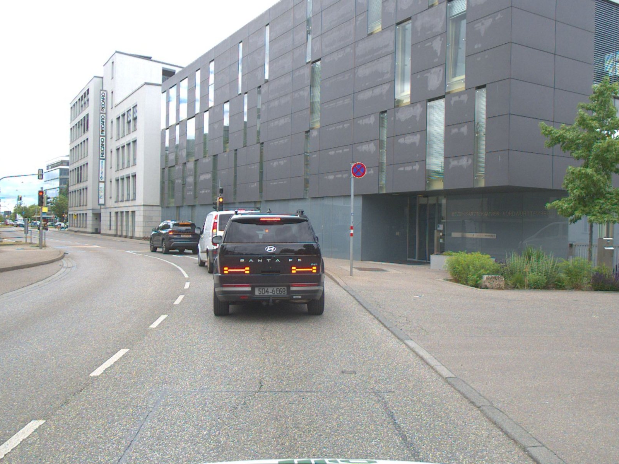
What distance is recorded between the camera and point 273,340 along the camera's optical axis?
8420mm

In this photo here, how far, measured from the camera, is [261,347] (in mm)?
7890

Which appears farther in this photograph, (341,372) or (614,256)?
(614,256)

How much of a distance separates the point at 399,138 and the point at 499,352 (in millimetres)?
17823

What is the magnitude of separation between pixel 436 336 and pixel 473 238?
17360mm

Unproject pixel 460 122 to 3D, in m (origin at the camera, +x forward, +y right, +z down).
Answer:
(21.66, 5.20, -3.61)

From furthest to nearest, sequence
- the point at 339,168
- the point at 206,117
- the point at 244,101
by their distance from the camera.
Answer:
the point at 206,117
the point at 244,101
the point at 339,168

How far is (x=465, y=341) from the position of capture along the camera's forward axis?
323 inches

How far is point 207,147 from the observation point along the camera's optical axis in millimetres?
44957

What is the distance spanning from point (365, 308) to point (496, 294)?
392 centimetres

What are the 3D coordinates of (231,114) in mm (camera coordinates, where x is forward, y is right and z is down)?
(40303, -5015, -7250)

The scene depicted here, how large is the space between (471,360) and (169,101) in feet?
161

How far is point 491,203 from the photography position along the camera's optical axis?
24542 millimetres

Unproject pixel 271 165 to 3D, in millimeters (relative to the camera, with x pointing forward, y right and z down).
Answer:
(34867, -2120, -3565)

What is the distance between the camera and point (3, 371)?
6.67 meters

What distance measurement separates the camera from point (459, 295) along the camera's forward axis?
1341cm

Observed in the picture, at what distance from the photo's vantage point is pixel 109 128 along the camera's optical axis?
75.7 metres

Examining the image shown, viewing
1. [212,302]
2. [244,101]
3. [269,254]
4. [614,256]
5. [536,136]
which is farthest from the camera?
[244,101]

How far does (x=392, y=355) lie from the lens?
7.51 metres

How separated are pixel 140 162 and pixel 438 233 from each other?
43.2 metres

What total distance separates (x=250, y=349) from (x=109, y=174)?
237 feet

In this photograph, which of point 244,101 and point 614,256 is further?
point 244,101

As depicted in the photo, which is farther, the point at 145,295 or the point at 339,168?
the point at 339,168
